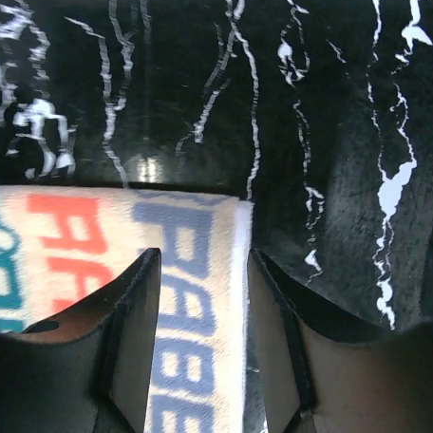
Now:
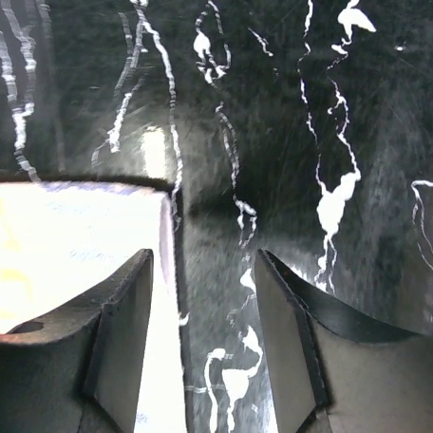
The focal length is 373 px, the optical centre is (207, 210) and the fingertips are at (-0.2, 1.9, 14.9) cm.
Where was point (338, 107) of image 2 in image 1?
[399, 106]
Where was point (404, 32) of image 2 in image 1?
out of view
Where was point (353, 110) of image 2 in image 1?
[412, 108]
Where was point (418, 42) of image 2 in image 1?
out of view
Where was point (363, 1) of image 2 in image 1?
[422, 20]
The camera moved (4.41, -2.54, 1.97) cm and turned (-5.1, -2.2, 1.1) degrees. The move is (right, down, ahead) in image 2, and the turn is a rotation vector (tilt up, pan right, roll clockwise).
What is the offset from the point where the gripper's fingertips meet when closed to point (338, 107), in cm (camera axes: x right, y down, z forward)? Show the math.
In image 1: (399, 106)
Lens distortion: small
Without the rotation = (399, 106) rotated by (5.1, 2.2, -1.1) degrees = (421, 62)
Shift in x = 421 − 338 = 83 px
Pixels from centre = 421 − 207 = 214 px
Depth = (focal length × move right − pixels from centre × move ahead) ÷ shift = (373 × 4.41 − 214 × 1.97) ÷ 83 = (1644.93 − 421.58) ÷ 83 = 1223.35 ÷ 83 = 14.7 cm
Right of the camera = (x − centre x) × depth ÷ focal length = (338 − 207) × 14.7 ÷ 373 = 5.2 cm
Down from the camera = (y − centre y) × depth ÷ focal length = (107 − 210) × 14.7 ÷ 373 = -4.1 cm
From the fingertips = (right, down, depth) − fingertips = (5.2, -4.1, 14.7) − (-0.2, 1.9, 14.9) = (5.4, -6.0, -0.2) cm
Between the fingers? no
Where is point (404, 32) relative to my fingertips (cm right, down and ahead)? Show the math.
In image 1: out of view, so can't triangulate
Depth by eye ≈ 13.1 cm
Right of the camera = (x − centre x) × depth ÷ focal length = (404 − 207) × 13.1 ÷ 373 = 6.9 cm
Down from the camera = (y − centre y) × depth ÷ focal length = (32 − 210) × 13.1 ÷ 373 = -6.3 cm
From the fingertips = (right, down, depth) − fingertips = (6.9, -6.3, 13.1) − (-0.2, 1.9, 14.9) = (7.1, -8.2, -1.8) cm
Between the fingers? no
